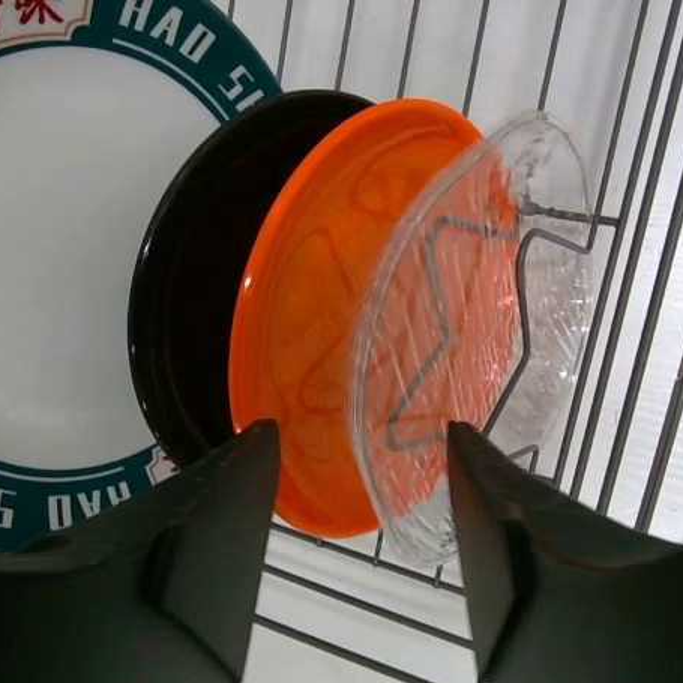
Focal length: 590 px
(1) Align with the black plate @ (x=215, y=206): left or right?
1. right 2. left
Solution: 2
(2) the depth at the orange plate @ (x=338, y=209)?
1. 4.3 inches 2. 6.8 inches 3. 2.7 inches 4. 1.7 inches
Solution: 2
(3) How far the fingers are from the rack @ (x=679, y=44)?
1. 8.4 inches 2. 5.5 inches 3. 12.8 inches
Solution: 1
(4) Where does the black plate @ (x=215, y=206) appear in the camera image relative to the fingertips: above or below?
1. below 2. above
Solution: 2
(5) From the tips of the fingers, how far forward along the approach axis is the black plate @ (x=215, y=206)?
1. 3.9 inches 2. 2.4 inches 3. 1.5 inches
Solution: 2
